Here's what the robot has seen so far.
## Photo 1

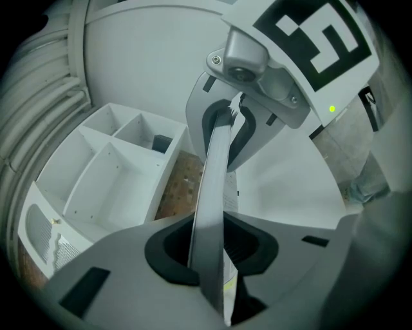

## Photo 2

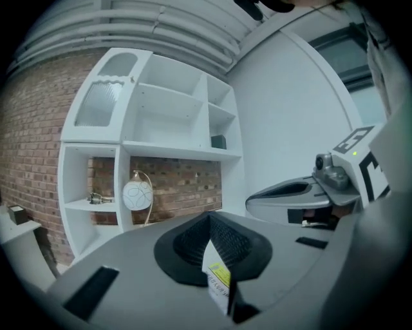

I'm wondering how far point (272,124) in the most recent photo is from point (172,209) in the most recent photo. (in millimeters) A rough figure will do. Best guess: 1106 millimeters.
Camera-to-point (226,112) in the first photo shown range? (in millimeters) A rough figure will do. Point (226,112) in the first photo shown sits about 124 millimeters away.
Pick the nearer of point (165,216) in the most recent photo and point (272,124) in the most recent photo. It looks like point (165,216) in the most recent photo is nearer.
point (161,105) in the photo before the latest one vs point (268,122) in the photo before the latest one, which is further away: Farther: point (161,105) in the photo before the latest one
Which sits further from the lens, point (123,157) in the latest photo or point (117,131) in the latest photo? Point (123,157) in the latest photo is more distant.
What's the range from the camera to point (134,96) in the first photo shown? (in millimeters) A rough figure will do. It's roughly 720 millimeters from the lens.
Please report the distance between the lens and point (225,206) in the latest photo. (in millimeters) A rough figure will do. 795 millimeters from the camera.
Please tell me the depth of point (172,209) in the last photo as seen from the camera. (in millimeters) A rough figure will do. It's roughly 656 millimeters from the lens.
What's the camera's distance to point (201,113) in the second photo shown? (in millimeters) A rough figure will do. Looks like 568 millimeters.
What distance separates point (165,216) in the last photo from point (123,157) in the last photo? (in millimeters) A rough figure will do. About 496 millimeters, straight-line.
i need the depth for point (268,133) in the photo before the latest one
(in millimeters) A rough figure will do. Somewhere near 85 millimeters.
